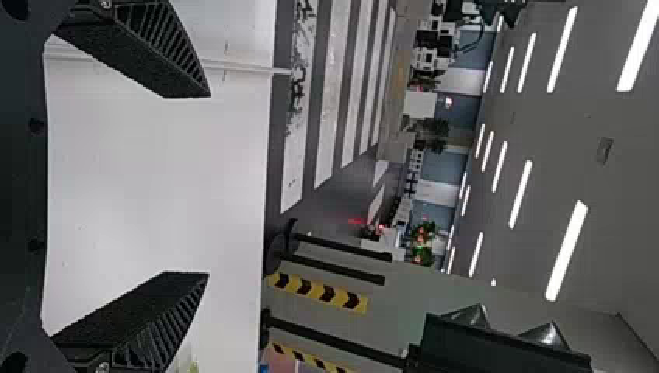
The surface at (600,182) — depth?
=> approximately 3273 millimetres
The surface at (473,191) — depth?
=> approximately 10977 millimetres
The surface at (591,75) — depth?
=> approximately 3992 millimetres
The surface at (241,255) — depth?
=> approximately 611 millimetres
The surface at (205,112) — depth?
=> approximately 445 millimetres
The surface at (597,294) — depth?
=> approximately 2945 millimetres
